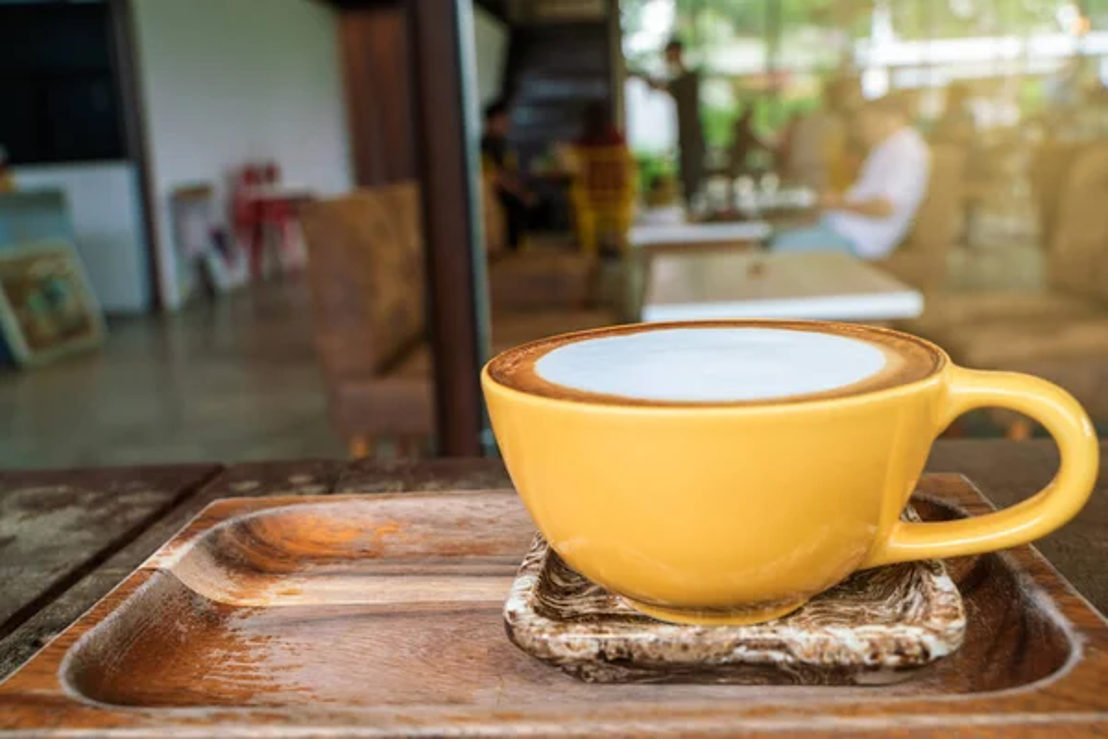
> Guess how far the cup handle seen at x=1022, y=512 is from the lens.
about 0.391 metres
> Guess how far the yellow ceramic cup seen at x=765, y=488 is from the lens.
about 0.363 metres
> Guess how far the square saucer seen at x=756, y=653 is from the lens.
about 0.377 metres
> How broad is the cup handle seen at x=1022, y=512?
about 0.038 metres
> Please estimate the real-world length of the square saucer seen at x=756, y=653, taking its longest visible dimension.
about 0.106 metres
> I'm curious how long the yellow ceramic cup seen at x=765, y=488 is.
about 0.129 metres
